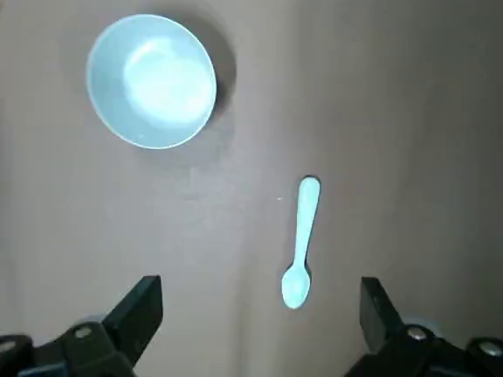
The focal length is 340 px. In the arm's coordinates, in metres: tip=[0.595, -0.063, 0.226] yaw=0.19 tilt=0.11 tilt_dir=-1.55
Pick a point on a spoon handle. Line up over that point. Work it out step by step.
Spoon handle: pixel (309, 187)
Going straight down, the gripper lands at: (280, 170)
Offset right in the picture ≈ 0.032 m
Offset up in the picture ≈ -0.018 m
Picture right, in the arm's axes = (cos(yaw), sin(yaw)) = (cos(0.19), sin(0.19)) = (0.982, 0.189)
Picture up, in the arm's axes = (-sin(yaw), cos(yaw)) = (-0.189, 0.982)
Move = offset right * picture right + offset up * picture up = 0.032 * (0.982, 0.189) + (-0.018) * (-0.189, 0.982) = (0.035, -0.012) m
Goal = tip + move = (0.595, -0.063) + (0.035, -0.012) = (0.630, -0.075) m
Length of the move = sqrt(0.035^2 + (-0.012)^2) = 0.037 m
Lined up before the move (within 0.02 m)? 0.037 >= 0.02, so no
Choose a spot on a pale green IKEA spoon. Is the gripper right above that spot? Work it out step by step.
Pale green IKEA spoon: pixel (295, 281)
Going straight down, the gripper lands at: (280, 170)
Offset right in the picture ≈ 0.017 m
Offset up in the picture ≈ -0.134 m
Picture right, in the arm's axes = (cos(yaw), sin(yaw)) = (cos(0.19), sin(0.19)) = (0.982, 0.189)
Picture up, in the arm's axes = (-sin(yaw), cos(yaw)) = (-0.189, 0.982)
Move = offset right * picture right + offset up * picture up = 0.017 * (0.982, 0.189) + (-0.134) * (-0.189, 0.982) = (0.042, -0.128) m
Goal = tip + move = (0.595, -0.063) + (0.042, -0.128) = (0.637, -0.191) m
Length of the move = sqrt(0.042^2 + (-0.128)^2) = 0.135 m
Lined up (within 0.02 m)? 0.135 >= 0.02, so no
